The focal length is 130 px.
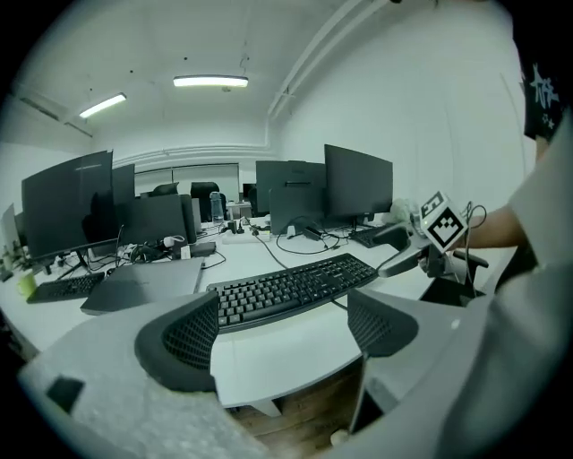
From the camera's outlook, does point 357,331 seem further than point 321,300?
No

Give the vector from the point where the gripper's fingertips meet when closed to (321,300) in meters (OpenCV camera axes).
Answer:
(0.065, 0.101, 0.148)

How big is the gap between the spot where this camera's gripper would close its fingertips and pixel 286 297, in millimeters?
181

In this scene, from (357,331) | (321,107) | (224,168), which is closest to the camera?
(357,331)

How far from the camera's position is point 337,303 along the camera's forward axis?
0.855ft

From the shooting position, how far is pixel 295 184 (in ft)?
2.785

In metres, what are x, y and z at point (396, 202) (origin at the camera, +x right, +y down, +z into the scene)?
(0.765, -0.175, 0.789)

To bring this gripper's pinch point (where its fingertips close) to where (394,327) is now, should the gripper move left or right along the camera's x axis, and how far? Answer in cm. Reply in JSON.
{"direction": "right", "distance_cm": 4.0}

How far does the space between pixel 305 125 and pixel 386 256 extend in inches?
103.51

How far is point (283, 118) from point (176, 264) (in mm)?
3816

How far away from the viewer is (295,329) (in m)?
0.209

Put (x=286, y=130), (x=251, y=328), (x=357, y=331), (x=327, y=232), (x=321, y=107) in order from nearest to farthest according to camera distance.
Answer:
(x=357, y=331) < (x=251, y=328) < (x=327, y=232) < (x=321, y=107) < (x=286, y=130)

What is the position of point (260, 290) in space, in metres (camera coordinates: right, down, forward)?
(-0.060, 0.142, 0.285)

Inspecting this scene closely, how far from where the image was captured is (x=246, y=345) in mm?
175

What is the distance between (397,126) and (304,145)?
169.1 cm

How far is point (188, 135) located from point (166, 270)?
3.439m

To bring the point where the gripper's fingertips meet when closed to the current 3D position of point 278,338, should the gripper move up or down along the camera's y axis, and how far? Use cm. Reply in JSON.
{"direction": "down", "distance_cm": 13.6}

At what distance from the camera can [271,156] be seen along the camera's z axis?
3.333 meters

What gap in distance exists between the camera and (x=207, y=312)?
6.5cm

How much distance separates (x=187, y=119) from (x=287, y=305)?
3.872 meters

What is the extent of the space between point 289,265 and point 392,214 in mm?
831

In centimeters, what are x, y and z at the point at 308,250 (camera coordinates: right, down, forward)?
(8.8, 9.6, 54.1)

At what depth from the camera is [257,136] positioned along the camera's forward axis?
2893 millimetres

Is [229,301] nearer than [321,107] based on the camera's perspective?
Yes

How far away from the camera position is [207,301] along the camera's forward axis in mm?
66

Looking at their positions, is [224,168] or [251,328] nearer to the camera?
[251,328]

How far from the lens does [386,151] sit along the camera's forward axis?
3.250ft
